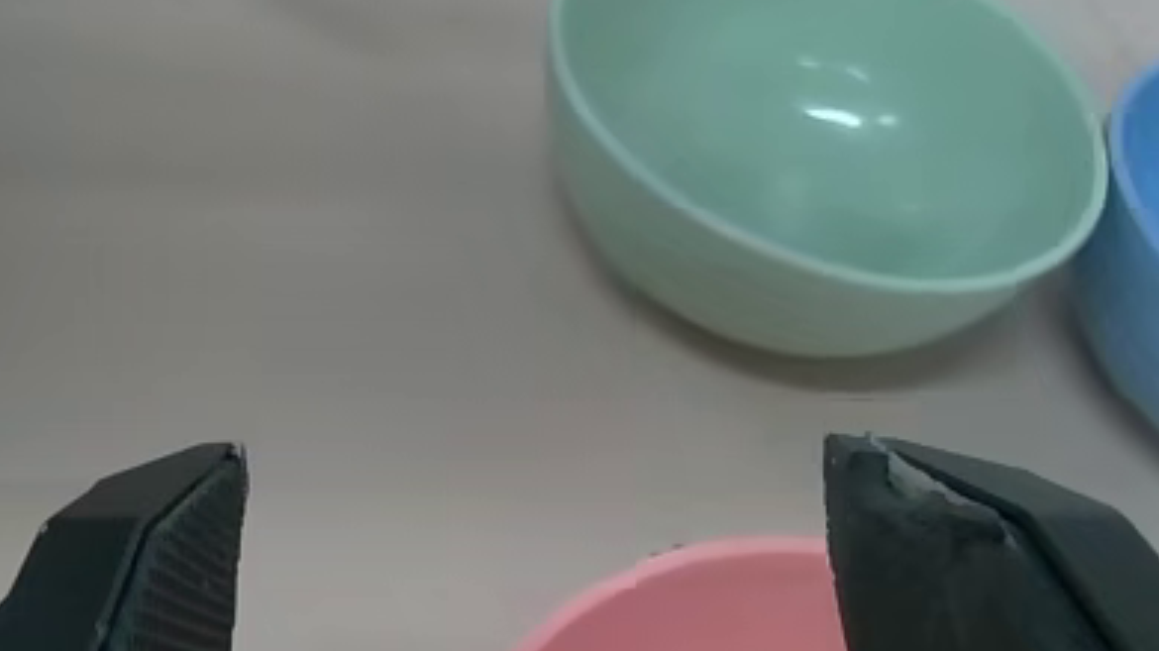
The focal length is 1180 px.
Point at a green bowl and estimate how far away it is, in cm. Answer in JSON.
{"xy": [824, 129], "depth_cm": 32.6}
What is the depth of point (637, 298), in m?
0.287
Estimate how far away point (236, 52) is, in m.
0.321
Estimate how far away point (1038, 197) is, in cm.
27.1
